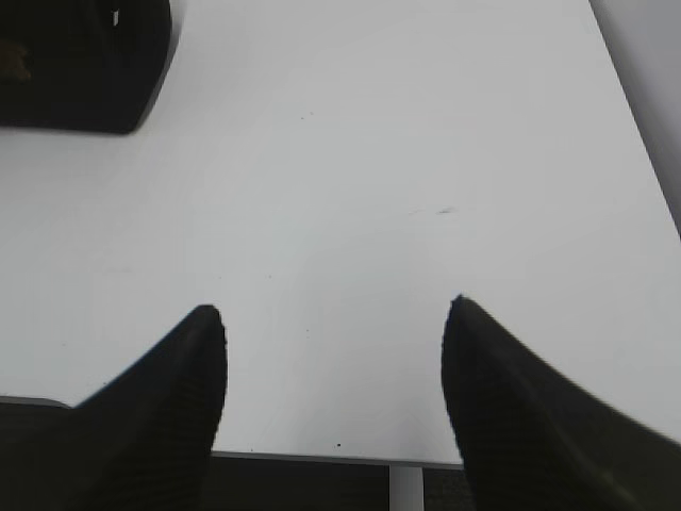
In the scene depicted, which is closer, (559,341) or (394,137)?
(559,341)

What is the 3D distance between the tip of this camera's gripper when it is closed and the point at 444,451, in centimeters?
21.0

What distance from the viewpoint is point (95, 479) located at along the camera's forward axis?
6.0cm

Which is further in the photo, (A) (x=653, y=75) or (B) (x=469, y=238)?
(A) (x=653, y=75)

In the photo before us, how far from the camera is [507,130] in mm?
434

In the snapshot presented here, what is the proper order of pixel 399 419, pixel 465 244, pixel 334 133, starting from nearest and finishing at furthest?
1. pixel 399 419
2. pixel 465 244
3. pixel 334 133

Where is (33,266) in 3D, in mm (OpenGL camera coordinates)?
(-209, -21, -357)

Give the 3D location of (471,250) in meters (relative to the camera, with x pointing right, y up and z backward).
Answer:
(0.091, -0.010, -0.370)

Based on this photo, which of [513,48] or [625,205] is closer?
[625,205]

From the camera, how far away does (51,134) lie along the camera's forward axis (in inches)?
16.59

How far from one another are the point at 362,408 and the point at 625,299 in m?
0.192

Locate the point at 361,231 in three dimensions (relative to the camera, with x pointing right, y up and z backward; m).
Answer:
(0.013, 0.003, -0.377)

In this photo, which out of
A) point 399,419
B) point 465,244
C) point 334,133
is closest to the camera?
point 399,419

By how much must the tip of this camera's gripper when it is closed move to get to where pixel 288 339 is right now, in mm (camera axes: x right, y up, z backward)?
(-33, -40, -211)

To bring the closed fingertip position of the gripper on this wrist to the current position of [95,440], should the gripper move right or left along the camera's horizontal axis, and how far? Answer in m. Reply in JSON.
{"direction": "left", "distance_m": 0.031}

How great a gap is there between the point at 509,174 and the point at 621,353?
15.2cm

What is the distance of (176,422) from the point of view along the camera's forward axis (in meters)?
0.086

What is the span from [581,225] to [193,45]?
0.368 meters

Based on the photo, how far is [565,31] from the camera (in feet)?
1.656

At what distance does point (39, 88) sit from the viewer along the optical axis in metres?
0.394

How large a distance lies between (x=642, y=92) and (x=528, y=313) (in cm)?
26.5

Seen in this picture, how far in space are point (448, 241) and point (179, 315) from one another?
19.1 centimetres

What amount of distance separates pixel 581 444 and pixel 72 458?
0.210ft

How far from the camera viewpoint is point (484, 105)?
44.9 cm

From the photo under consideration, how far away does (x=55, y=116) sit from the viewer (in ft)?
1.362

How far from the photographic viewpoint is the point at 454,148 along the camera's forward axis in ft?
1.386

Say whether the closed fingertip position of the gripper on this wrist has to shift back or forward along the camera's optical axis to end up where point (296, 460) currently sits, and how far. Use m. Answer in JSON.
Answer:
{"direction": "forward", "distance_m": 0.186}
